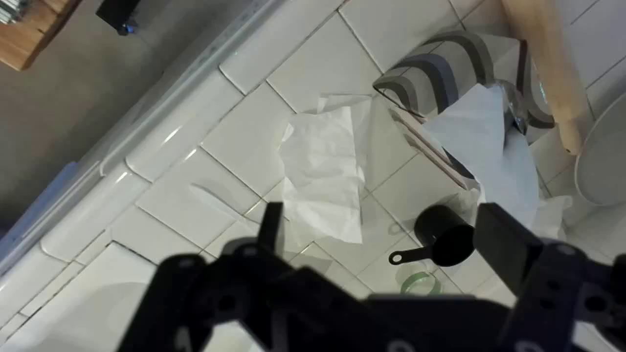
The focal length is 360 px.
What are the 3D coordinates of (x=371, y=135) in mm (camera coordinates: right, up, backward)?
(76, 56, -478)

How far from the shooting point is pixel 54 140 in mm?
1255

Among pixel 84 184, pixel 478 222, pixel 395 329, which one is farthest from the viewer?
pixel 84 184

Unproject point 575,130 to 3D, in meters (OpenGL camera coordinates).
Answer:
(0.355, 0.063, -0.488)

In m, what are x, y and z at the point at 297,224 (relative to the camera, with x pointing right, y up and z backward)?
(-0.025, -0.068, -0.515)

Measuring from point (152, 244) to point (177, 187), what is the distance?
92 millimetres

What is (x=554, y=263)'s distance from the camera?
0.357 feet

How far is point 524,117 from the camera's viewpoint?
351 millimetres

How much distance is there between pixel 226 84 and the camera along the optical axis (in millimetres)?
404

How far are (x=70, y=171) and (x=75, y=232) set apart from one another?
2.576 ft

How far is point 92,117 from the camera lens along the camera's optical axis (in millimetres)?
1253

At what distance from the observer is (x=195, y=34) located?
121.0 centimetres

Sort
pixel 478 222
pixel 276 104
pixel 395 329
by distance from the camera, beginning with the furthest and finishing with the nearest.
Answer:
pixel 276 104 → pixel 478 222 → pixel 395 329

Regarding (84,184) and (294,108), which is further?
(84,184)

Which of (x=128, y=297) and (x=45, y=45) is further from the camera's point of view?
(x=128, y=297)

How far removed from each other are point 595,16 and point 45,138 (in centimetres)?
151.7

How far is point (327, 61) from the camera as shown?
1.377ft

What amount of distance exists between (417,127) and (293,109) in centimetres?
15.2

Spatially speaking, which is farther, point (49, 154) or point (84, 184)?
point (49, 154)

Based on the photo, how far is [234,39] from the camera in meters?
0.416

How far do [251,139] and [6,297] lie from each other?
376 mm

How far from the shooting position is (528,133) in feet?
1.205

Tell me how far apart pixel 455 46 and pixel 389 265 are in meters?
0.361
